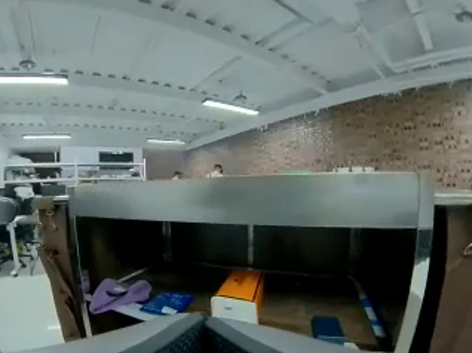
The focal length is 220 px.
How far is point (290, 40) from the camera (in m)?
2.33
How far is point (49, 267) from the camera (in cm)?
66.2
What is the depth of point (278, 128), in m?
4.32
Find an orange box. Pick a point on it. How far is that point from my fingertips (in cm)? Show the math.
Where the fingertips would meet: pixel (196, 310), depth ≈ 10.7 cm
Orange box: pixel (242, 294), depth ≈ 43.9 cm
Forward = object depth − fingertip depth = 43.9 − 10.7 = 33.2 cm
Right of the fingertips ≈ 7.3 cm
Down from the fingertips ≈ 13.0 cm
Straight-line distance = √(forward² + right² + down²) = √(33.2² + 7.3² + 13.0²) = 36.4 cm
